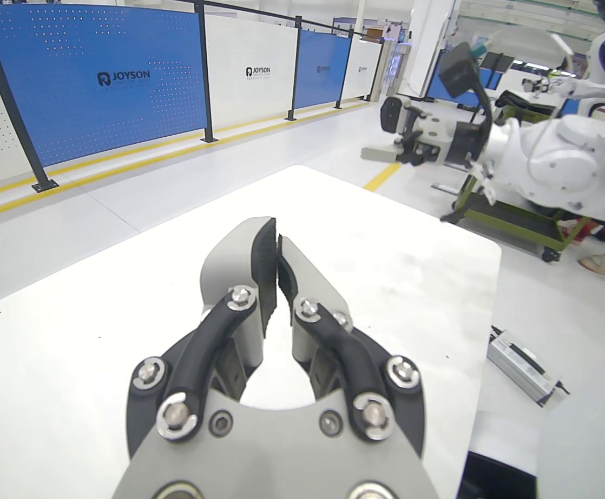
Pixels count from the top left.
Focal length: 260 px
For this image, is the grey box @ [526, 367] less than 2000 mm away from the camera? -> yep
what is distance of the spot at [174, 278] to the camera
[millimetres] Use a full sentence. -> The range from the camera to the spot at [174, 278] is 412 mm.
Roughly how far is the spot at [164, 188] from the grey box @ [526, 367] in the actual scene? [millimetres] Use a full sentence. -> The distance of the spot at [164, 188] from the grey box @ [526, 367] is about 2140 mm.
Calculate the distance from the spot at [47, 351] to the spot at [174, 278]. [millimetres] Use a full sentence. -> The actual distance between the spot at [47, 351] and the spot at [174, 278] is close to 183 mm.
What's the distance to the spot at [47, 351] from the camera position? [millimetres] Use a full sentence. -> Relative to the camera, the spot at [47, 351] sits at a depth of 293 mm.
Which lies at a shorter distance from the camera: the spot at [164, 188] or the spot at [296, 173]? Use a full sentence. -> From the camera's viewpoint, the closer of the spot at [164, 188] and the spot at [296, 173] is the spot at [296, 173].
